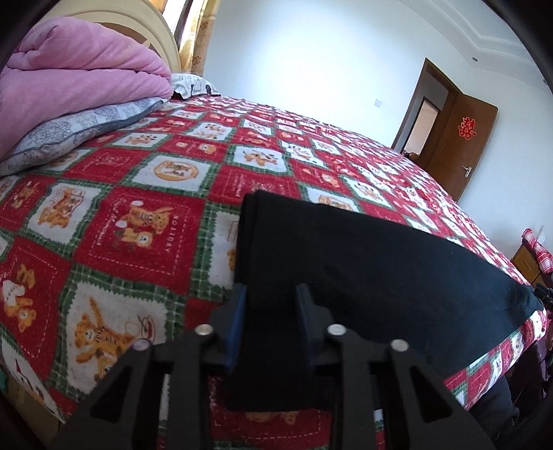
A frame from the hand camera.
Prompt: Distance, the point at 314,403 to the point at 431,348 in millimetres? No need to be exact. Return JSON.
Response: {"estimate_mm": 117}

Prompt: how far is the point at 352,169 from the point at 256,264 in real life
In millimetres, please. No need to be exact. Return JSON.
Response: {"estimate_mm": 412}

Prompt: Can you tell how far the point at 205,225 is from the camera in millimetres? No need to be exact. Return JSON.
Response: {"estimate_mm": 165}

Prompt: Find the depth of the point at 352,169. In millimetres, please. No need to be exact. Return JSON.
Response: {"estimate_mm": 445}

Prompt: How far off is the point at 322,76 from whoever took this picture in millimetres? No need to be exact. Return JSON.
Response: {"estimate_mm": 1768}

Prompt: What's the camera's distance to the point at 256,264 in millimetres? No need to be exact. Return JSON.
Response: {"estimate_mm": 126}

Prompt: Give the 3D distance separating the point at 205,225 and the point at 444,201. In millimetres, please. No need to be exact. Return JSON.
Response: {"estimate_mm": 935}

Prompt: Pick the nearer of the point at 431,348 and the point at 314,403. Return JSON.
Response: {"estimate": "point at 314,403"}

